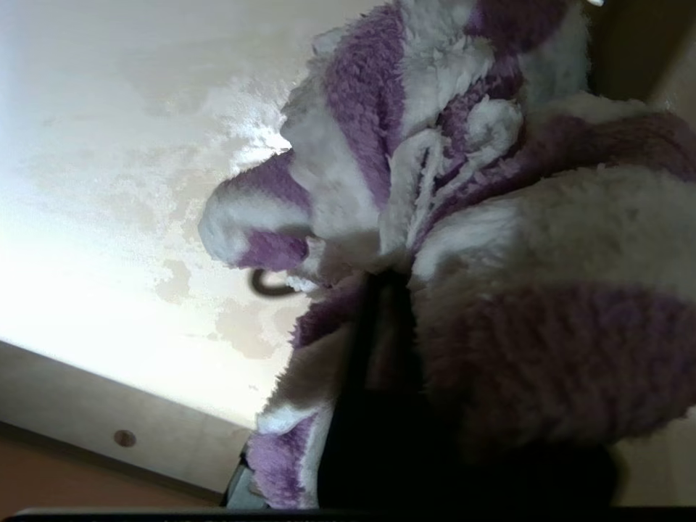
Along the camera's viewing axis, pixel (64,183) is 0.22 m out.
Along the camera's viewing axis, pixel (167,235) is 0.22 m out.
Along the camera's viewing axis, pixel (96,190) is 0.22 m out.
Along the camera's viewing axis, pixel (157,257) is 0.22 m out.
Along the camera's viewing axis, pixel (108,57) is 0.20 m out.
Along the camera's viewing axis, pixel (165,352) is 0.24 m out.
